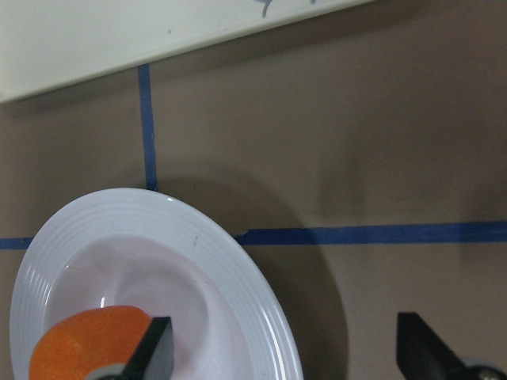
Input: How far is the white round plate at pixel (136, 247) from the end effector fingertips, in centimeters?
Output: The white round plate at pixel (136, 247) is 11.9 centimeters away.
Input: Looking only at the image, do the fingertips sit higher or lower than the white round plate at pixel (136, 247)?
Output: In the image, the fingertips appear lower than the white round plate at pixel (136, 247).
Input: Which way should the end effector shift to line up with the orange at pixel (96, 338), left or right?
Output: Left, judging by the image.
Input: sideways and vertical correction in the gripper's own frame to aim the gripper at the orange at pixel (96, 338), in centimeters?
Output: In the tool frame, pointing the fingers straight at the orange at pixel (96, 338) calls for a shift of 10.1 centimeters to the left and 3.1 centimeters down.
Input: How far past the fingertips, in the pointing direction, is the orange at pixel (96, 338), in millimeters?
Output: Something like 43 millimeters.
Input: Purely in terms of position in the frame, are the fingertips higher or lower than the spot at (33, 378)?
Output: The fingertips are higher in the frame.
